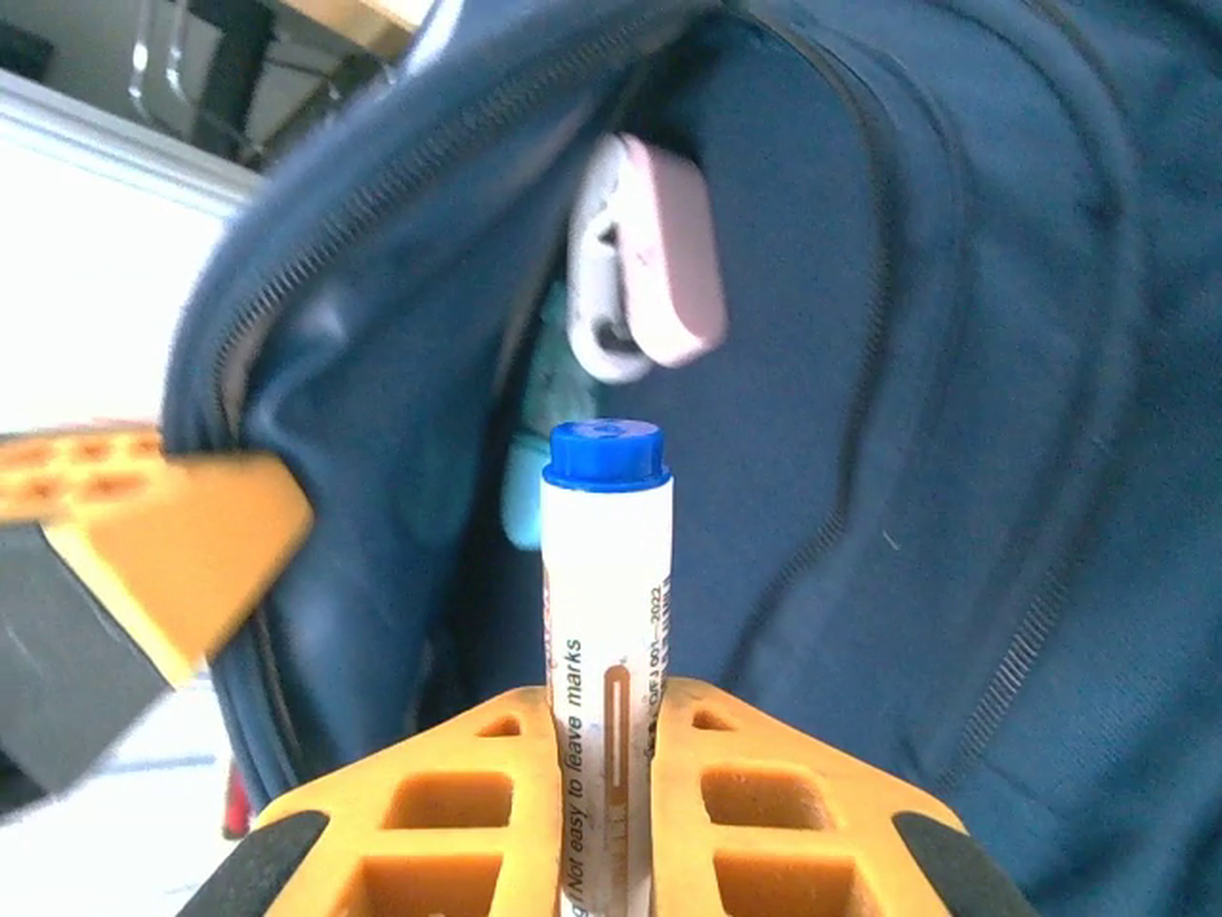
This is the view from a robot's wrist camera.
(1) Estimate the distance that separates the blue cap near column 608, row 455 and the pink eraser near column 650, row 268. Reply in plain English.
Solution: Around 136 millimetres, point to point.
(2) Could you tell me the width of the pink eraser near column 650, row 268? Reply in plain English.
Solution: 26 millimetres or so.
(3) Of the pink eraser near column 650, row 268 and the blue cap near column 608, row 455, which lies nearer to the camera? Reply in plain English.
Solution: Should be the blue cap.
(4) What is the longest dimension of the pink eraser near column 650, row 268? Reply in plain English.
Solution: 59 millimetres end to end.
